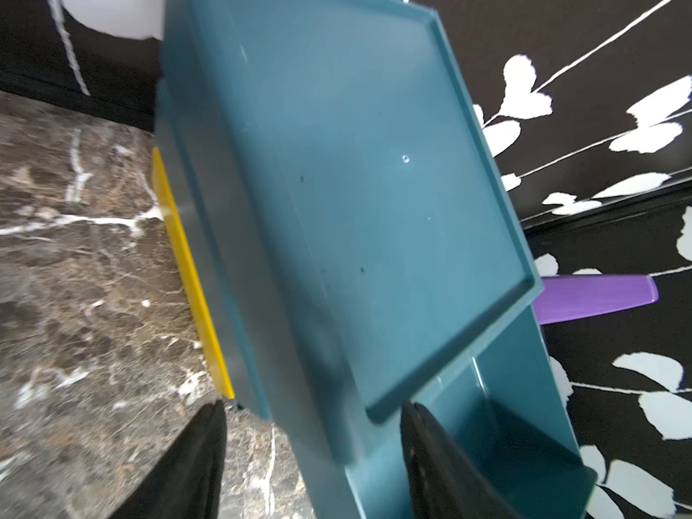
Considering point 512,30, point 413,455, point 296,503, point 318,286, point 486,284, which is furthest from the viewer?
point 296,503

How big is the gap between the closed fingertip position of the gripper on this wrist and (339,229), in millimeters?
67

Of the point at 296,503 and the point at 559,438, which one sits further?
the point at 296,503

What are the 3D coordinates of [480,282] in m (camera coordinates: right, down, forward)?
(0.077, 0.012, 0.178)

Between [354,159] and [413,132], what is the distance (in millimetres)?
53

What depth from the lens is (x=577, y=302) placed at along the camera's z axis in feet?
1.711

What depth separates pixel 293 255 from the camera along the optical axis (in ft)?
0.351

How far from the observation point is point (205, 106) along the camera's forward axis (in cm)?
11.8

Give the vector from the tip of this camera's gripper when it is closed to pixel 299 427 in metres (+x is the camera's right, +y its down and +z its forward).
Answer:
(-0.011, 0.018, 0.027)

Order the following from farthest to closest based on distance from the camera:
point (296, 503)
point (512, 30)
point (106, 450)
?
point (296, 503) > point (512, 30) > point (106, 450)

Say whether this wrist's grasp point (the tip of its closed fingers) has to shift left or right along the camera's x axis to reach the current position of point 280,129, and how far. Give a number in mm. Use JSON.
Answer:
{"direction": "left", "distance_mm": 18}

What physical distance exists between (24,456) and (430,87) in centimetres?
37.5

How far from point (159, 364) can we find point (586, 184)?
0.714 meters

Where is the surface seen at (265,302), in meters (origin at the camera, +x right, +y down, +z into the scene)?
(-0.034, 0.017, 0.120)

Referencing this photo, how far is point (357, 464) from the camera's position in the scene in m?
0.105

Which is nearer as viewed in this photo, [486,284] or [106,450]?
[486,284]

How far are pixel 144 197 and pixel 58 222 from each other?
71mm

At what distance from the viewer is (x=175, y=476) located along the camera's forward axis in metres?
0.059

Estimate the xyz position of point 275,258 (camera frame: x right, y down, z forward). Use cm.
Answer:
(-2.6, 0.0, 10.6)

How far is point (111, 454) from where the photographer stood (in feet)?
0.734

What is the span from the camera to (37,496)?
7.69 inches

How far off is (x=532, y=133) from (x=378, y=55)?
0.340 meters

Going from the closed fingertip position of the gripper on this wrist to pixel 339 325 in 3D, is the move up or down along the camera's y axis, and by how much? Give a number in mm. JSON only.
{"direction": "up", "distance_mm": 24}

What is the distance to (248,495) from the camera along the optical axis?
0.277 metres

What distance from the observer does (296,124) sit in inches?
4.80

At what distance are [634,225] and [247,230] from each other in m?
0.816

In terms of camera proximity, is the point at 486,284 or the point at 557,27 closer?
the point at 486,284
